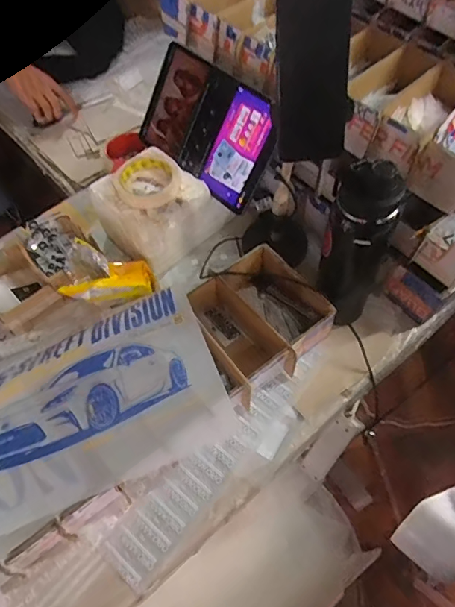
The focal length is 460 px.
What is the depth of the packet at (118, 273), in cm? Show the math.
Edge pixels: (72, 245), (152, 273)
Real size ≈ 12.5 cm
Size in pixels = √((152 - 72)² + (273 - 245)²) = 85 px
Distance = focal length × real size / size in pixels = 460 × 12.5 / 85 = 67.6 cm
